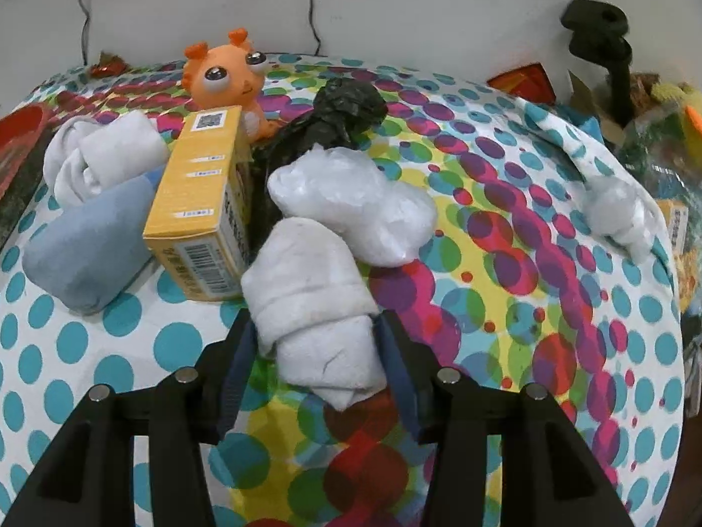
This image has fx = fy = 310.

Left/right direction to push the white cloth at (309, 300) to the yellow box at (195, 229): left.
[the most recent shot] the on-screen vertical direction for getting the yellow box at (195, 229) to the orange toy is up
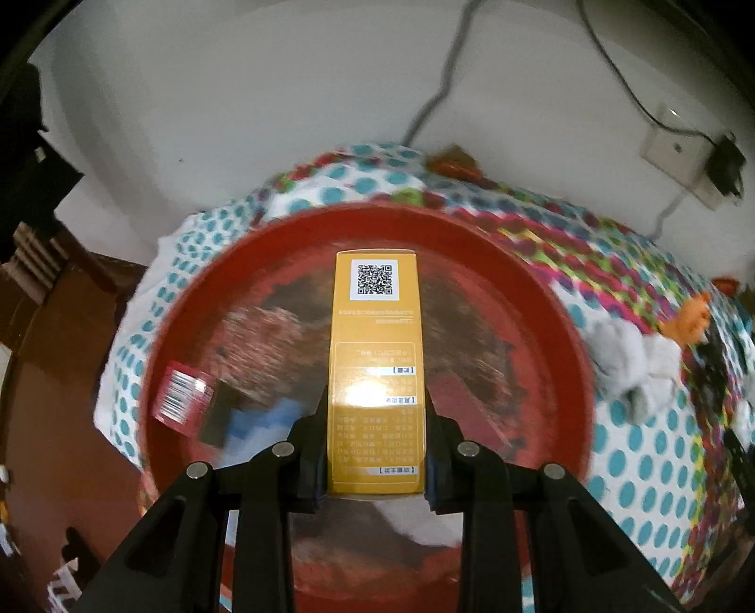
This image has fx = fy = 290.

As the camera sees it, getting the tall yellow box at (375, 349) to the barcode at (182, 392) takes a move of 12.5 cm left, 3.7 cm down and 5.9 cm forward.
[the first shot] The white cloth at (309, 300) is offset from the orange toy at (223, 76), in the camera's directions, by 5.2 cm right, 11.3 cm down and 5.8 cm back.
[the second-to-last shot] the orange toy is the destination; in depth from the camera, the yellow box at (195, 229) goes farther
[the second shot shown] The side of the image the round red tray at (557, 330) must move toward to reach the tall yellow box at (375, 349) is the left.
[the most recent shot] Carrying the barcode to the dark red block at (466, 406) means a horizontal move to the right in the frame.
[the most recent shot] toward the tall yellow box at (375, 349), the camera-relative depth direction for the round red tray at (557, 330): closer
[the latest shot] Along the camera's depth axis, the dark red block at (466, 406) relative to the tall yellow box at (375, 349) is farther.
